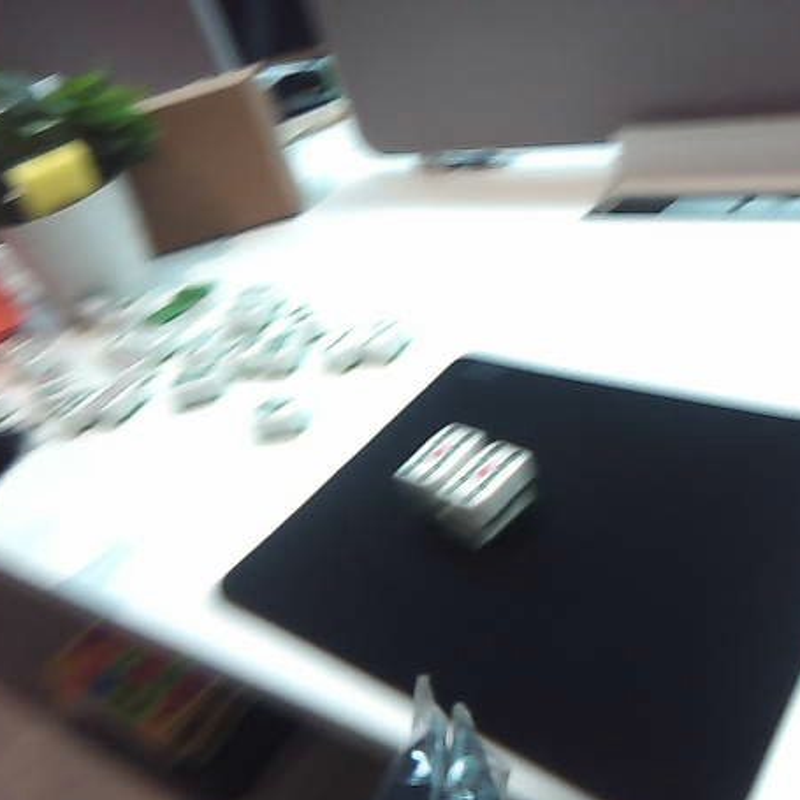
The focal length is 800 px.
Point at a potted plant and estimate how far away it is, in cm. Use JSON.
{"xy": [90, 247], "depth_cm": 88.6}
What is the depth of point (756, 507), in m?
0.48
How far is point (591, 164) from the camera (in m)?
0.97
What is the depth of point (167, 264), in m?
1.05
